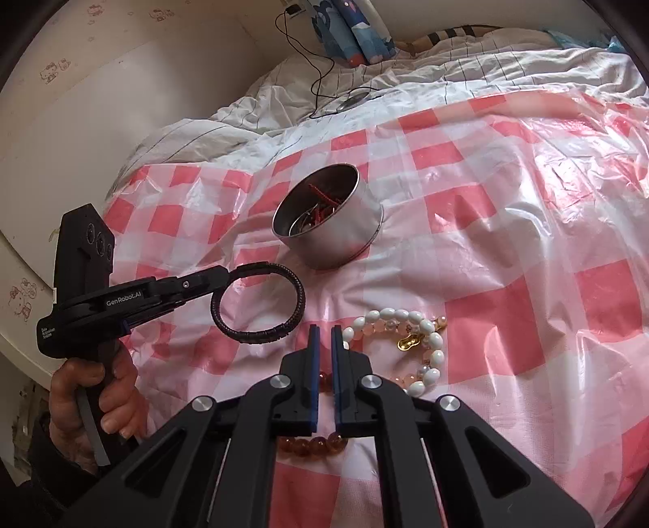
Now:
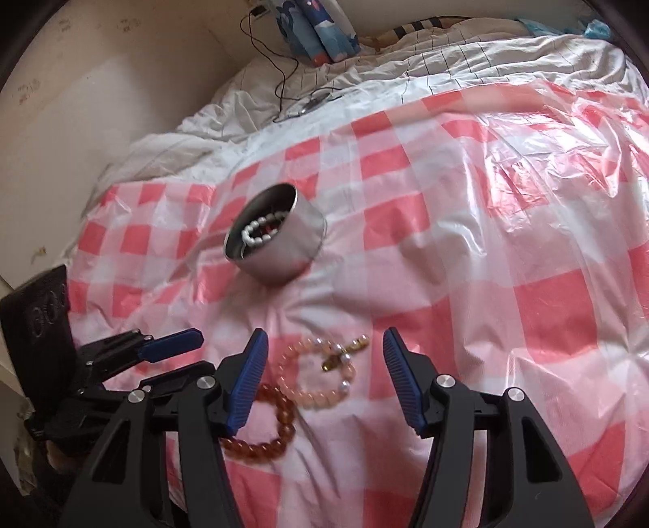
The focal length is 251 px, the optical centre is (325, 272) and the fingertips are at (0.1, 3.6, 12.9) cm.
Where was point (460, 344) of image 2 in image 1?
[542, 318]
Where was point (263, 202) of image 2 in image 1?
[317, 181]
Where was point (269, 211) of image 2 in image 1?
[325, 190]
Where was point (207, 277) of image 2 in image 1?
[245, 260]
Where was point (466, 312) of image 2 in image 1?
[545, 289]
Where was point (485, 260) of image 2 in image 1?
[554, 244]
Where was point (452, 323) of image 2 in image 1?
[531, 301]
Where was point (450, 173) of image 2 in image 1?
[508, 166]
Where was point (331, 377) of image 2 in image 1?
[408, 360]
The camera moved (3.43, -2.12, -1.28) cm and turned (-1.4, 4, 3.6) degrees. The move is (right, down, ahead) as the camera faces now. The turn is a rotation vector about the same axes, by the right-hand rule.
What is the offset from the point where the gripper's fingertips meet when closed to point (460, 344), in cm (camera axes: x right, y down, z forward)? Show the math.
Same point in image 1: (542, 318)
Lens distortion: too large to triangulate
Depth ≈ 11.0 cm
Right of the camera ≈ 6.8 cm
Down from the camera ≈ 3.7 cm
From the fingertips = (right, down, depth) − fingertips = (6.8, 3.7, 11.0) − (0.1, 3.6, 12.9) = (6.7, 0.1, -1.9) cm
Between the fingers? no
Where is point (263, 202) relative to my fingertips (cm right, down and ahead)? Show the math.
Same point in image 1: (317, 181)
Lens distortion: too large to triangulate
Depth ≈ 27.1 cm
Right of the camera ≈ -7.2 cm
Down from the camera ≈ -7.9 cm
From the fingertips = (right, down, depth) − fingertips = (-7.2, -7.9, 27.1) − (0.1, 3.6, 12.9) = (-7.3, -11.5, 14.2) cm
Between the fingers? no
